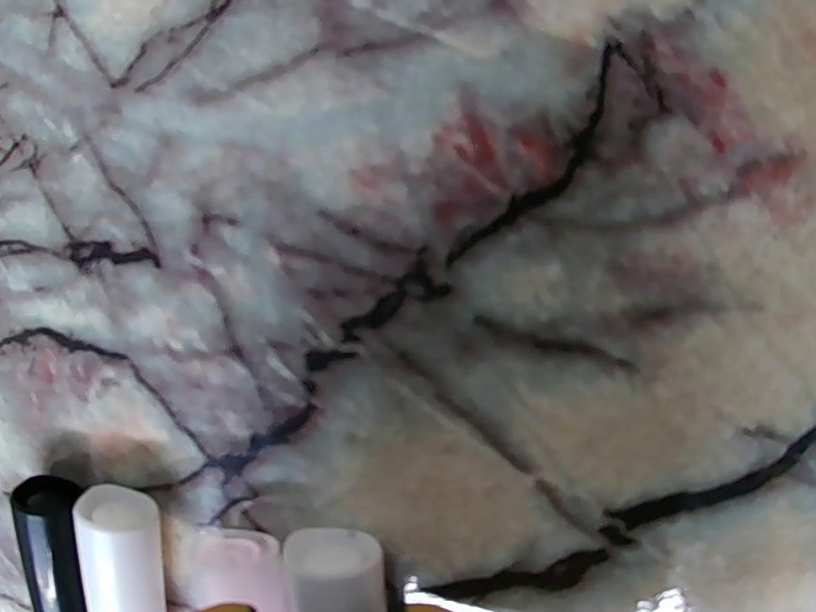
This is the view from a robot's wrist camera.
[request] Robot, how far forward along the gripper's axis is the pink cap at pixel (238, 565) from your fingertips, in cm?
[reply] Approximately 1.0 centimeters
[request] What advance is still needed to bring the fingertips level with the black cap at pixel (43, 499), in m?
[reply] Approximately 0.019 meters
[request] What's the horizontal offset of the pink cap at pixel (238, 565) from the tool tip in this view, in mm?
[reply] 17 millimeters to the left
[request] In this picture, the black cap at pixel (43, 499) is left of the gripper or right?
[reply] Left
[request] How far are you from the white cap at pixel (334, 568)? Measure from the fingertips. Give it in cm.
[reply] Approximately 0.3 centimeters
